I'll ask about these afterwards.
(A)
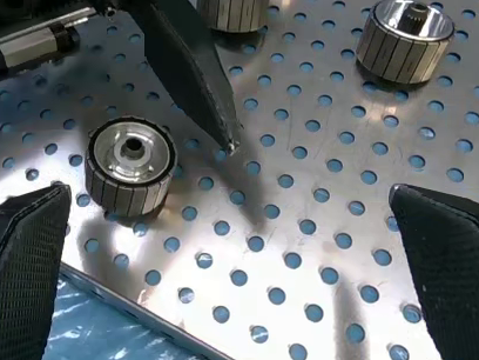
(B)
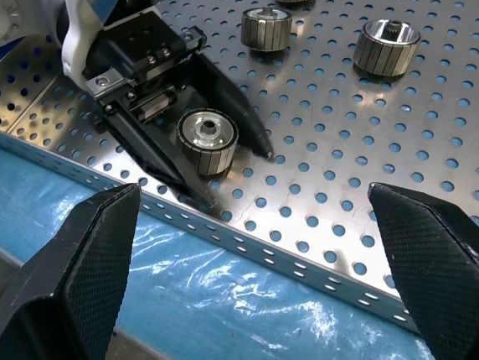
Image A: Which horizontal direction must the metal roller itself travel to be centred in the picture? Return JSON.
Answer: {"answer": "left"}
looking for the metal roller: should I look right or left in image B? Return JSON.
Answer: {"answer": "right"}
